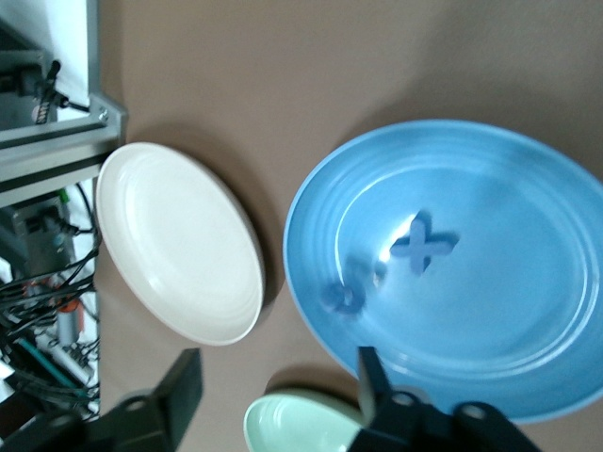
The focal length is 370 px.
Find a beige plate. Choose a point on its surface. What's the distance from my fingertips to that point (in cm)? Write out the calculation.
Where the fingertips would meet: at (279, 360), depth: about 16.4 cm
Beige plate: at (180, 245), depth: about 34.7 cm
Forward = object depth - fingertip depth = 34.7 - 16.4 = 18.3 cm
Right of the fingertips: about -10.7 cm
Down from the fingertips: about -4.3 cm
Total distance = sqrt(forward^2 + right^2 + down^2) = sqrt(18.3^2 + (-10.7)^2 + (-4.3)^2) = 21.6 cm
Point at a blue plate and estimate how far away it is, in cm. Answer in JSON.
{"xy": [528, 312], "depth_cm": 20.7}
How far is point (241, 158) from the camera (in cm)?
27.5
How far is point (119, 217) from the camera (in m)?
0.364
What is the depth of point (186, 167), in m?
0.295
